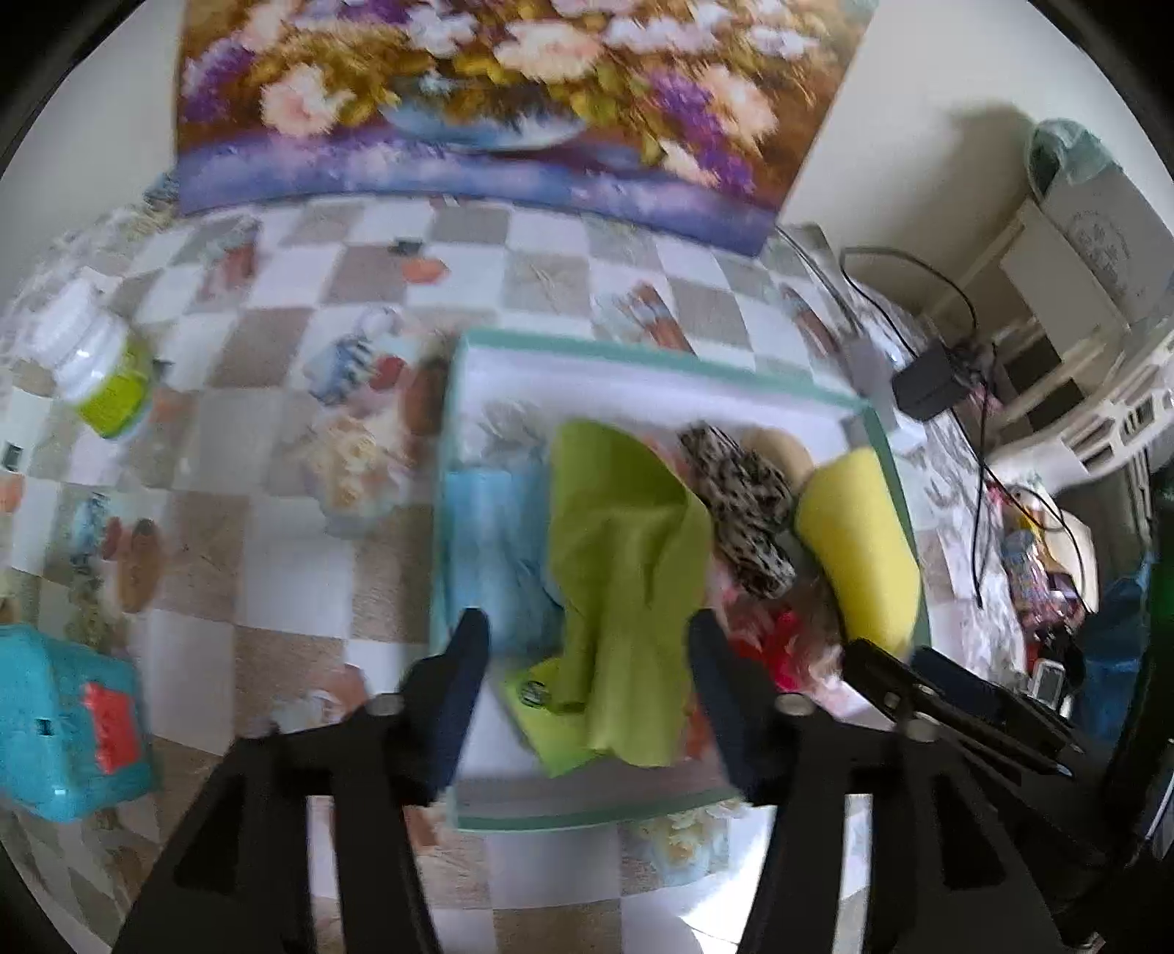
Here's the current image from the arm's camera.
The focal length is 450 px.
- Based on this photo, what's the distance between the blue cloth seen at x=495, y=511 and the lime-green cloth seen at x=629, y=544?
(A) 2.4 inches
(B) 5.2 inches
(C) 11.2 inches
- A
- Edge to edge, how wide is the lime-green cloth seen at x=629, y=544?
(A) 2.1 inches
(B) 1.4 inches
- A
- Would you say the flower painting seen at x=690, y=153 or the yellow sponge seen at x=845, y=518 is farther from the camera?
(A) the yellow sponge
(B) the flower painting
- B
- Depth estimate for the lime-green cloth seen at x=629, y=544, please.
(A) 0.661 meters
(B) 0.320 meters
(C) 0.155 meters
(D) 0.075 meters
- C
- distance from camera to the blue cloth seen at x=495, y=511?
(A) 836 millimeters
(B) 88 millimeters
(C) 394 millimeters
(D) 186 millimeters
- D
